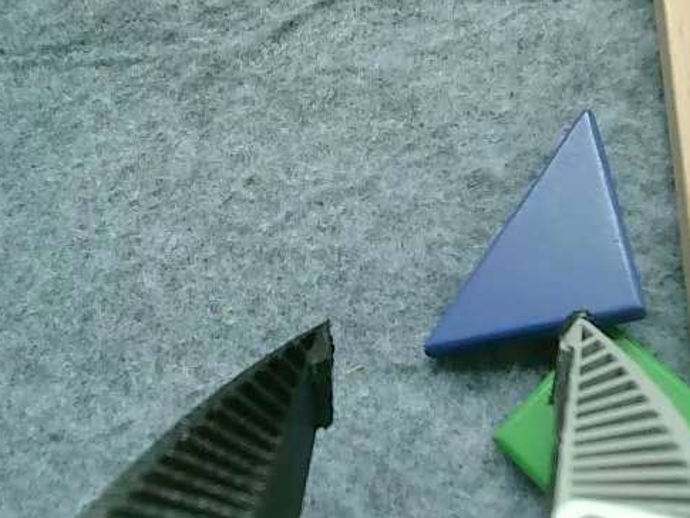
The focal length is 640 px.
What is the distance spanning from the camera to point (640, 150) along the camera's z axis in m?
0.144

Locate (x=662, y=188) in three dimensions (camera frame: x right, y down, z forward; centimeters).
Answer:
(7.1, -1.6, 14.2)

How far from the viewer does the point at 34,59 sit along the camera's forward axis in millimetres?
195

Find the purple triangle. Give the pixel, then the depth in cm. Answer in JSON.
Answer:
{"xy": [554, 261], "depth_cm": 13.4}

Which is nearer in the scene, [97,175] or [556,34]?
[556,34]

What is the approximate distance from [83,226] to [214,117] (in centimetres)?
4.8

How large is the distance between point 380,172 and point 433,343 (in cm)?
4.6

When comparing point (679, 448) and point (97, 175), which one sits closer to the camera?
point (679, 448)

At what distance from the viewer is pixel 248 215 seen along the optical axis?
16.9cm

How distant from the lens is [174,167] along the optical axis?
0.582 feet

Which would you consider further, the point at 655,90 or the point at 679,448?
the point at 655,90

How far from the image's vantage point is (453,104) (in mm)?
158

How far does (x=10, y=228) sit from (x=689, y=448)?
0.591ft

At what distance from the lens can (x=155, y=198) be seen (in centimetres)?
17.7

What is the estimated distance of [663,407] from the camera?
8.6cm

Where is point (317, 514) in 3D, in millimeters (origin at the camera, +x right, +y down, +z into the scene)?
(-6, 59, 150)

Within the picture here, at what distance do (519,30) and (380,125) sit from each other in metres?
0.041

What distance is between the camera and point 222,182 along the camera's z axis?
0.172m
